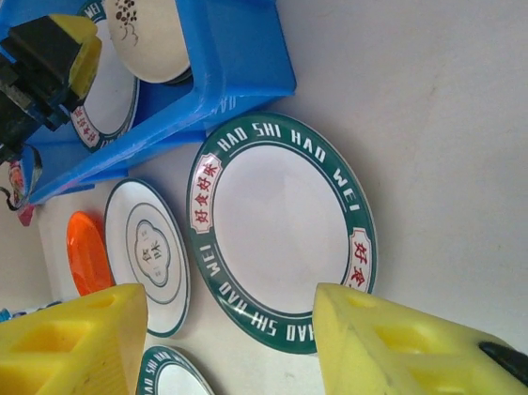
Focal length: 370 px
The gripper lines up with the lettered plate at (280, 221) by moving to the right.
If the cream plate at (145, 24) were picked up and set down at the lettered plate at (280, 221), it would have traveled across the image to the right.
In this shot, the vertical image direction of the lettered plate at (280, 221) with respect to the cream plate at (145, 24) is down.
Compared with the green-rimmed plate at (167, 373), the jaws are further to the right in the image.
